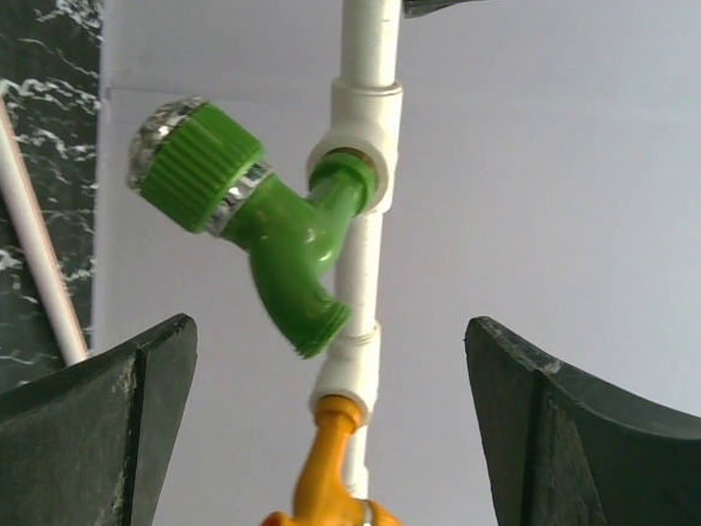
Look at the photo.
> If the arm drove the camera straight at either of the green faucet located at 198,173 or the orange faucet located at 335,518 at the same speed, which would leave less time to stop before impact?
the green faucet
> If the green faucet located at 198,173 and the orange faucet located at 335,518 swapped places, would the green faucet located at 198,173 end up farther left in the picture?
no
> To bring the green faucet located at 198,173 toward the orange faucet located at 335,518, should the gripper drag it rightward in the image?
yes
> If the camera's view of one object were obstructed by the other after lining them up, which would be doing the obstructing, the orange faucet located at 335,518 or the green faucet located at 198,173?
the green faucet
